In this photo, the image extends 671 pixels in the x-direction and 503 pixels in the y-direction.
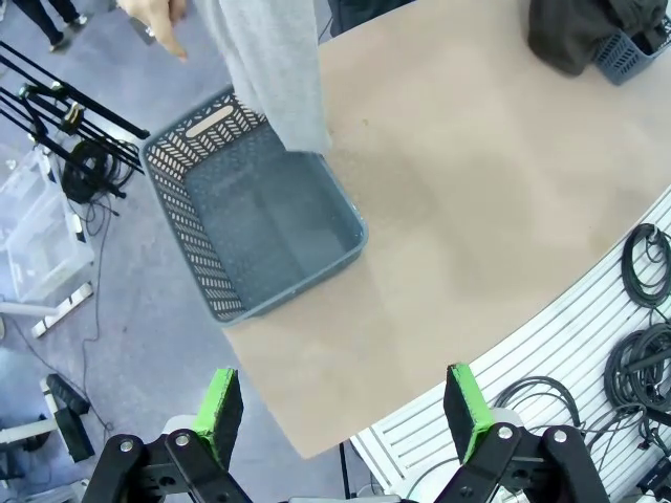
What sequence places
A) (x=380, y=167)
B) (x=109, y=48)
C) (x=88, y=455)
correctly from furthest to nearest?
1. (x=109, y=48)
2. (x=88, y=455)
3. (x=380, y=167)

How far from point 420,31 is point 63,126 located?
1066mm

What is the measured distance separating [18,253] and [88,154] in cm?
67.3

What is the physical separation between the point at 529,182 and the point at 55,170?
2224mm

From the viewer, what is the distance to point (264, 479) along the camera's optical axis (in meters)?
1.359

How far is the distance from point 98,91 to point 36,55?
1.076 metres

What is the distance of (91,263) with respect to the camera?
1.586 meters

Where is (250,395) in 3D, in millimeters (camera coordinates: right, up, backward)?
(-339, -569, -1418)

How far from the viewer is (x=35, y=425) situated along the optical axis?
127.2cm

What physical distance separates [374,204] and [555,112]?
0.381 metres

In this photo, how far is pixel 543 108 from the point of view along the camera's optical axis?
575 millimetres

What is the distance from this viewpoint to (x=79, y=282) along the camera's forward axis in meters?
1.582

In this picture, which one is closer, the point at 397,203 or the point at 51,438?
the point at 397,203

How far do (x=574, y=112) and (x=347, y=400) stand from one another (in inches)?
25.21

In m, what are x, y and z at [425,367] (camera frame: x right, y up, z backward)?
(0.134, -0.169, -0.535)

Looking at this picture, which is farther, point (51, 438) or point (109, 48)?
point (109, 48)

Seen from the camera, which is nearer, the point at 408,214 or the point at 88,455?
the point at 408,214

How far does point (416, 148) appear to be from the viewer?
0.586m

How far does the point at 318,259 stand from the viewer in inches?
22.38

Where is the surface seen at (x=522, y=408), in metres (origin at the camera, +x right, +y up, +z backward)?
(0.364, -0.300, -0.631)

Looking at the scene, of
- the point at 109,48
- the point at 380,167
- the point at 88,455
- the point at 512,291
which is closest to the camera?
the point at 512,291

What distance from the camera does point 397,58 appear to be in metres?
0.615

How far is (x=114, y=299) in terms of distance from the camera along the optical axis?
60.89 inches
